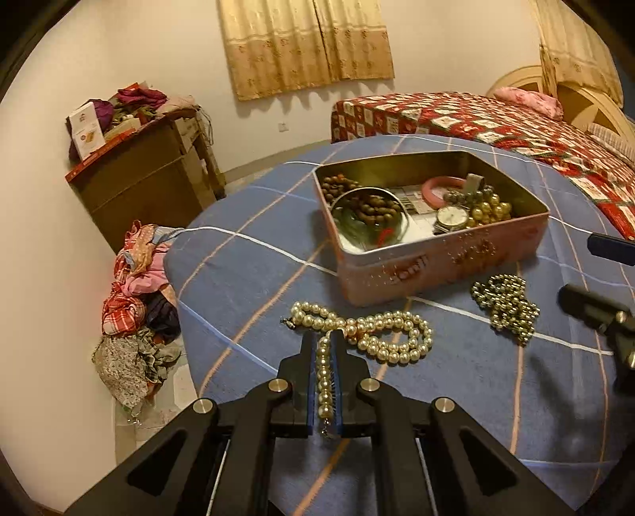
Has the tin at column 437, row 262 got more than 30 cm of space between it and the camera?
nope
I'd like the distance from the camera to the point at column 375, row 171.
Roughly 25.3 cm.
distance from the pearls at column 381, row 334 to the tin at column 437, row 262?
Straight line: 5.9 cm.
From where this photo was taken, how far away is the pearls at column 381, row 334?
The pearls at column 381, row 334 sits about 14.9 cm away.
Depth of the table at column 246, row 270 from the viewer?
Maybe 20.1 cm.
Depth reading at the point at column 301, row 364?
It's 8.9 cm away.
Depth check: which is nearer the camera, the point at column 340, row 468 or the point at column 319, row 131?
The point at column 340, row 468, it seems.
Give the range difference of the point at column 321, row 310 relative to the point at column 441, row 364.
Roughly 3.4 cm.
